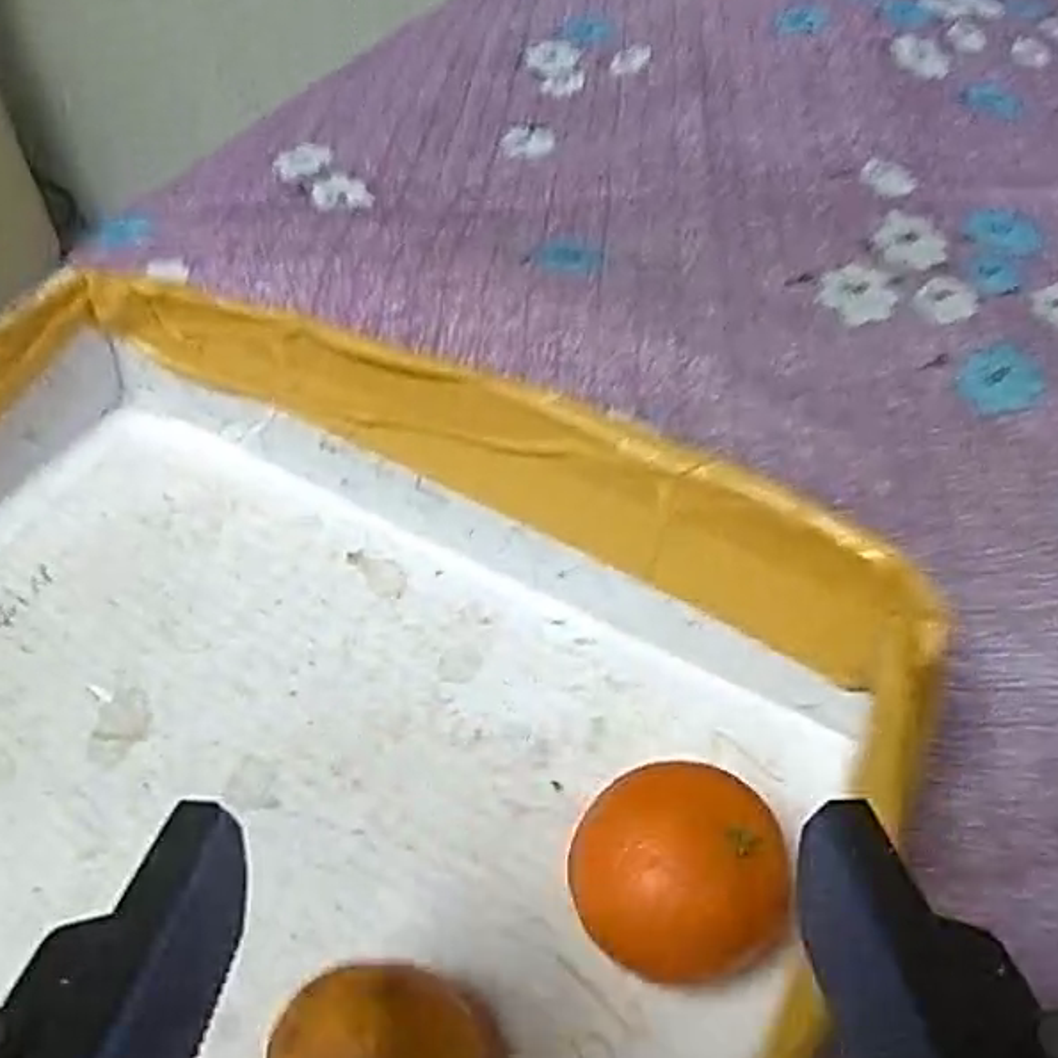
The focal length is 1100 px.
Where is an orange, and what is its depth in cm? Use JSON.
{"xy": [681, 881], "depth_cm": 15.1}
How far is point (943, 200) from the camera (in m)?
0.309
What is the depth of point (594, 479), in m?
0.199
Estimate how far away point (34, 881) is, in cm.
18.5
